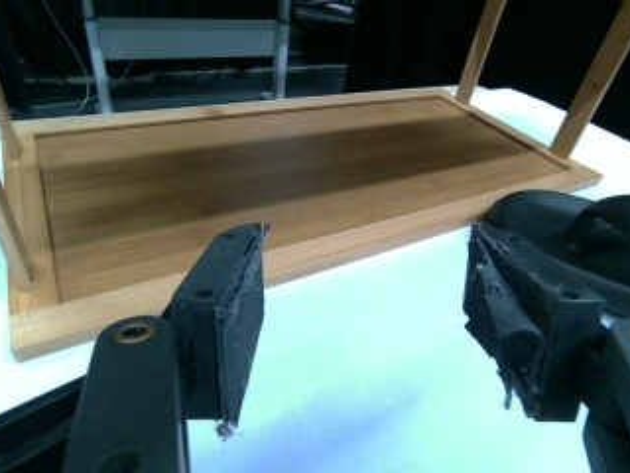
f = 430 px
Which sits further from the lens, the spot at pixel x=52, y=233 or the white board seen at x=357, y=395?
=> the spot at pixel x=52, y=233
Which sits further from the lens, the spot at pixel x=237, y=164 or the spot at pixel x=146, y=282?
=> the spot at pixel x=237, y=164
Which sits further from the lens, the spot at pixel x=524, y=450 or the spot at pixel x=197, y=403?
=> the spot at pixel x=524, y=450
